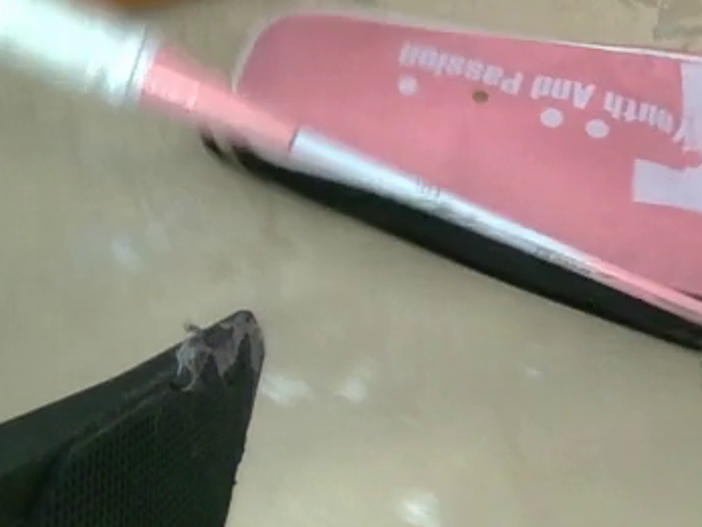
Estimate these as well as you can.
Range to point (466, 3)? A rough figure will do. 20in
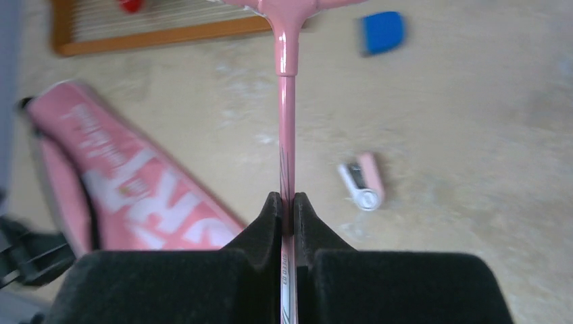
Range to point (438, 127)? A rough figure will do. 13in
